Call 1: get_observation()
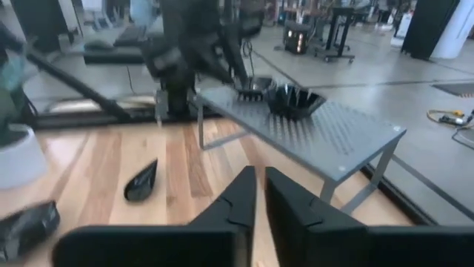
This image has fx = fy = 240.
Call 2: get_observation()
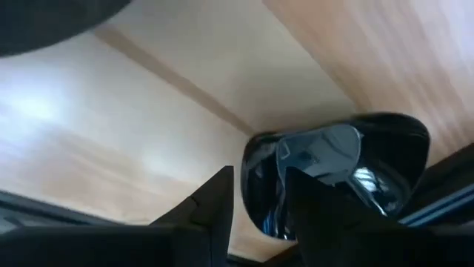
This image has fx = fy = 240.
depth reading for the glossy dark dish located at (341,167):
9.4 cm.
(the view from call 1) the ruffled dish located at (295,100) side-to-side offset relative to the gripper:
9.0 cm to the right.
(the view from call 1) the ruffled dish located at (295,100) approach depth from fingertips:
31.8 cm.
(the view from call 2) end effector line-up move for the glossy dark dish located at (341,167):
3.0 cm to the right and 1.1 cm up.
